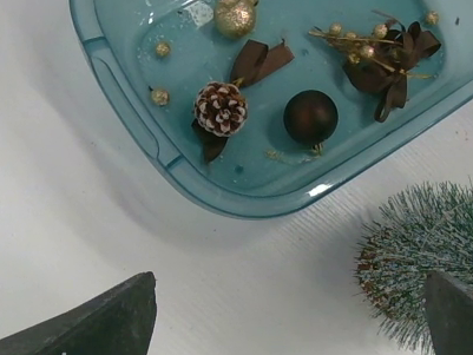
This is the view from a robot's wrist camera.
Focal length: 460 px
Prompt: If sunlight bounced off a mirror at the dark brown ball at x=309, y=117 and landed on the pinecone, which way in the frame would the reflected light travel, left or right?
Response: left

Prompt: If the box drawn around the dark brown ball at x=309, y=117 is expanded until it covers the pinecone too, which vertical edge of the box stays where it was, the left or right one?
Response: right

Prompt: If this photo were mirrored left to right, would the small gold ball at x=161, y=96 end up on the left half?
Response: no

